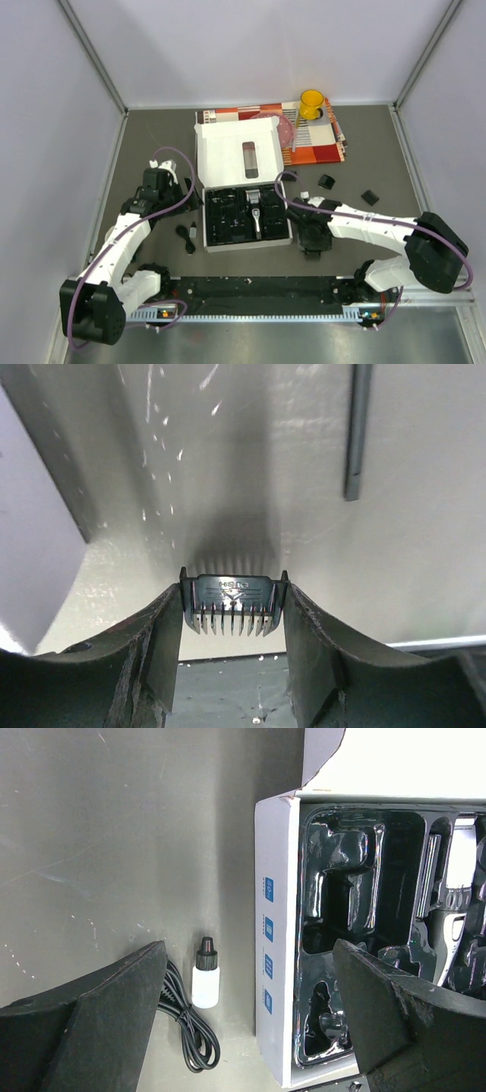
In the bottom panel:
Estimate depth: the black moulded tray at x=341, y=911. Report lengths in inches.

9.5 inches

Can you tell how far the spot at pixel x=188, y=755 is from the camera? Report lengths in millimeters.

194 millimeters

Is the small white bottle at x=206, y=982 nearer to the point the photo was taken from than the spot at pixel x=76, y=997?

no

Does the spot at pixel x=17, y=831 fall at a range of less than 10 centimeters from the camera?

no

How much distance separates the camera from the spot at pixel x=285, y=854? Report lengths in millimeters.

174 millimeters

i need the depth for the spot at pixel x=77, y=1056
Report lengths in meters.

0.074 meters

